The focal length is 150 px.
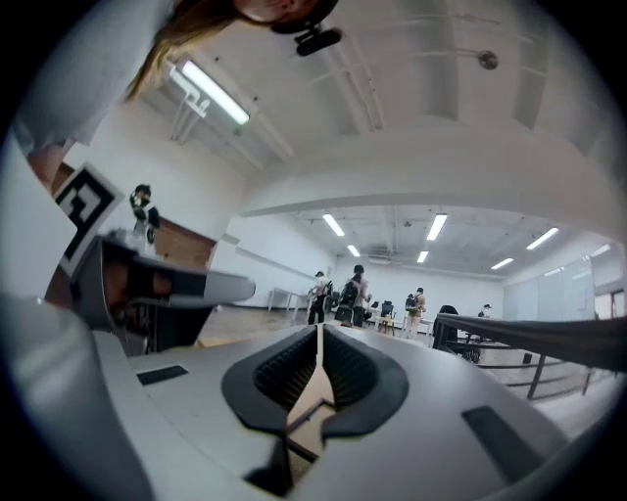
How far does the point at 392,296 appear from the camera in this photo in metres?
5.681

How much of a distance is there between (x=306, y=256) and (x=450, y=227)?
4.909 metres

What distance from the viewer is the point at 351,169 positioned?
1905 millimetres

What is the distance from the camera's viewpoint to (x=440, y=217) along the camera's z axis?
243.0cm

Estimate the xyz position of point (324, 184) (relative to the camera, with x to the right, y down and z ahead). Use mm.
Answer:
(112, -991, 2065)

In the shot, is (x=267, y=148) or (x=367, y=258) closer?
(x=267, y=148)

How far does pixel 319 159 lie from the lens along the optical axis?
228.6cm

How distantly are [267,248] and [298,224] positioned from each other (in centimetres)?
147.6

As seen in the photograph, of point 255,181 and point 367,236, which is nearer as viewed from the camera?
point 255,181

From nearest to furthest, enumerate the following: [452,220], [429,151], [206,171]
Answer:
[429,151]
[206,171]
[452,220]

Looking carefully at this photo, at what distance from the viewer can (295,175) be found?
2.472 meters

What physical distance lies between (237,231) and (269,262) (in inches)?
54.45

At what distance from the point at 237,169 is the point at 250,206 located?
1207 millimetres

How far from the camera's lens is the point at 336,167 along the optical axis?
204.8 cm

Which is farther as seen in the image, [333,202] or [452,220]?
[452,220]

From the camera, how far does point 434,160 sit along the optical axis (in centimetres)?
134.8

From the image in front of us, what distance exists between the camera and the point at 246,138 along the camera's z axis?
238.7 cm

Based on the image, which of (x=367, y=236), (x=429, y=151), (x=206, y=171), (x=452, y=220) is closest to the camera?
(x=429, y=151)

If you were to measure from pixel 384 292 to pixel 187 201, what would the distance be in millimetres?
7123

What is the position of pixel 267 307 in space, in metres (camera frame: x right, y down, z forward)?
(-1.601, 1.836, 4.498)

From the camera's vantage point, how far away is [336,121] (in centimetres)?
192.7

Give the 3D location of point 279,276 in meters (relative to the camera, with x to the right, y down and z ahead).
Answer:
(-1.223, 0.819, 4.695)

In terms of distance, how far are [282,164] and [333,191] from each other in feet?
5.277
